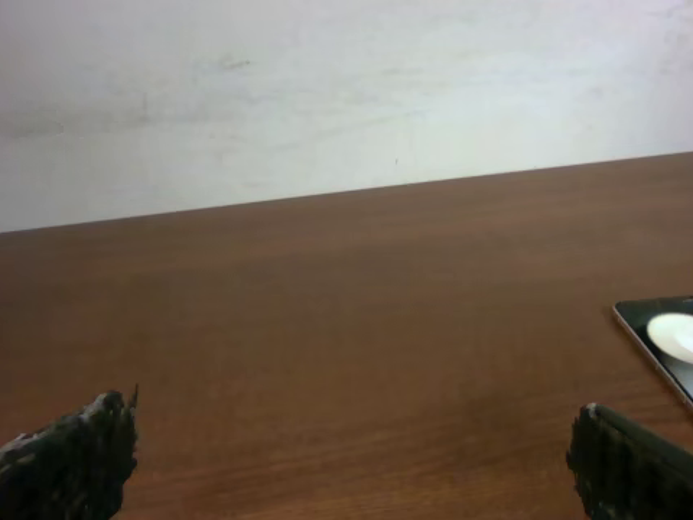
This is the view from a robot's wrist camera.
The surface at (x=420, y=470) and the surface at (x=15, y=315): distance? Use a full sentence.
From the surface at (x=420, y=470) to the surface at (x=15, y=315) it is 39.9 centimeters.
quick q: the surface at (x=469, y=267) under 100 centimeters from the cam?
Yes.
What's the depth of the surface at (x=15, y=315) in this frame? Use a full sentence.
The camera is separated from the surface at (x=15, y=315) by 44.4 centimeters.
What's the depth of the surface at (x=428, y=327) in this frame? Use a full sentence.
From where the picture was taken, the surface at (x=428, y=327) is about 37.8 centimeters away.
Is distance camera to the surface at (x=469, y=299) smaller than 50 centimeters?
Yes.
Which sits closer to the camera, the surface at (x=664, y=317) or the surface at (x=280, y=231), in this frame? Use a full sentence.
For the surface at (x=664, y=317) versus the surface at (x=280, y=231), closer to the camera is the surface at (x=664, y=317).
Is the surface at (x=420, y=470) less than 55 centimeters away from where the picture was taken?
Yes.
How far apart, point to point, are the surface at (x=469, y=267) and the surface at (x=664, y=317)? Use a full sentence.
Measured in 3D, the distance from the surface at (x=469, y=267) to the surface at (x=664, y=317) is 16.3 centimeters.
